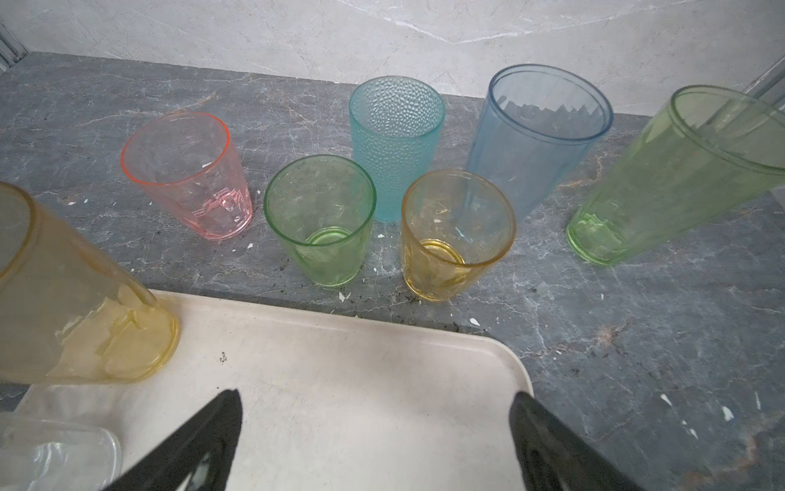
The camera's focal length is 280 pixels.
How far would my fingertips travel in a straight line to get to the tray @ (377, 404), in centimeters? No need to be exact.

Close to 14 centimeters.

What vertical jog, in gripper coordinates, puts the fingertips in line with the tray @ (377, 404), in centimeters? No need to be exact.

Shift 11 centimeters down.

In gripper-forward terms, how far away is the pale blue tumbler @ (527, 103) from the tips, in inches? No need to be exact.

I'd say 7 inches.

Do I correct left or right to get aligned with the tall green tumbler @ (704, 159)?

Looks like right.

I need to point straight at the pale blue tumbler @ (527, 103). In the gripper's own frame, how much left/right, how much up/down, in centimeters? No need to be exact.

You'd move 12 centimeters right and 9 centimeters up.

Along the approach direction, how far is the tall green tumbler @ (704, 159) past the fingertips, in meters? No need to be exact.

Around 0.12 meters forward.

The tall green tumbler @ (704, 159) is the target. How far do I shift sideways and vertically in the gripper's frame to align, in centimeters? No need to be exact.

Shift 21 centimeters right and 6 centimeters up.

